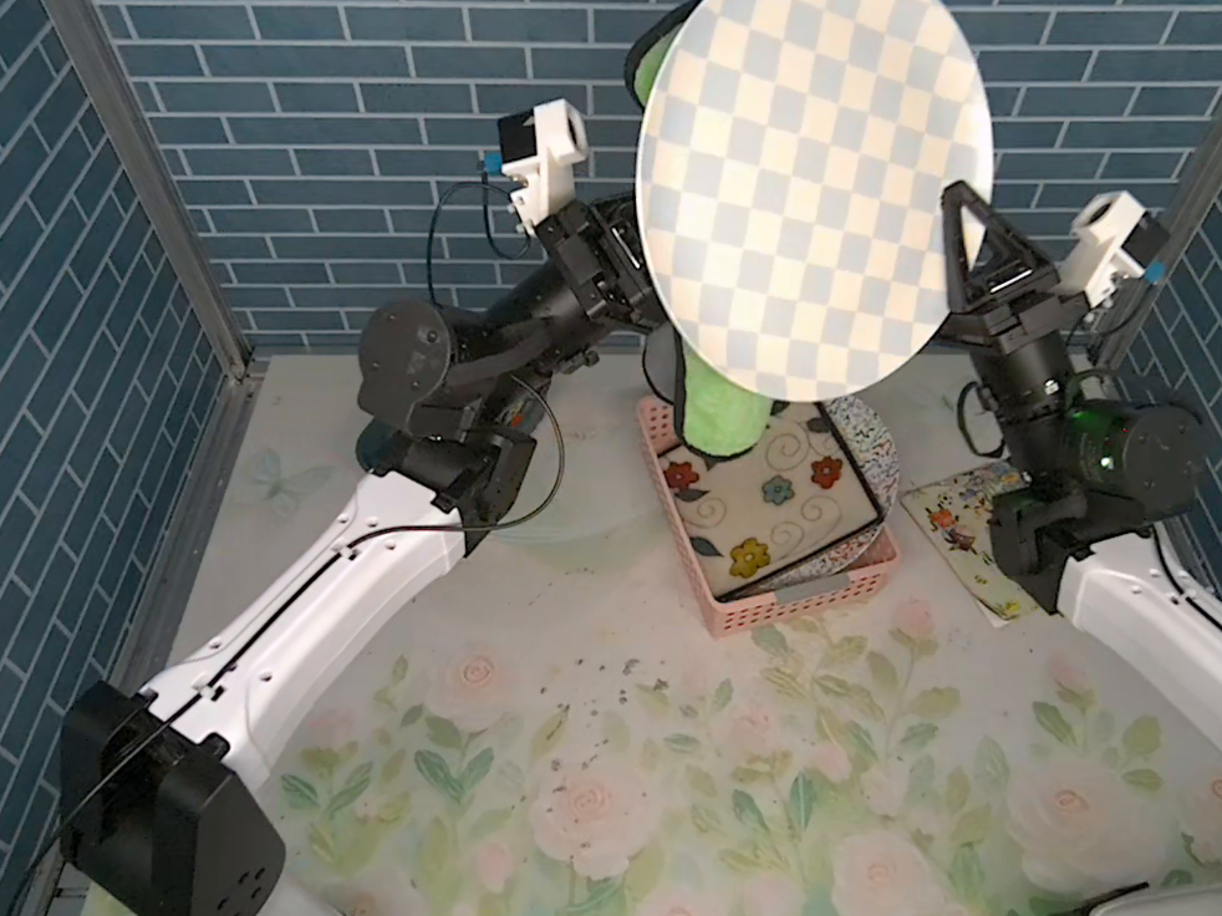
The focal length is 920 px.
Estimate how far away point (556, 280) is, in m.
0.525
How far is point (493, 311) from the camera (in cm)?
54.5
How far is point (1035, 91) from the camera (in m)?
0.982
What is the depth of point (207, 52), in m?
0.949
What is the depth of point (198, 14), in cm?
91.8
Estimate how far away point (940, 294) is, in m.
0.589
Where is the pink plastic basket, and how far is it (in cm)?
(845, 571), 94.1 cm
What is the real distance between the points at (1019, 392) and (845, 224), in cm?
16.1
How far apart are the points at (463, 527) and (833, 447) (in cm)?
56.9
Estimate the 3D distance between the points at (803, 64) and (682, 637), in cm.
62.8
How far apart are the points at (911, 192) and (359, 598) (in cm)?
40.4
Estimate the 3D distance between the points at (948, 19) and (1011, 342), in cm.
19.5
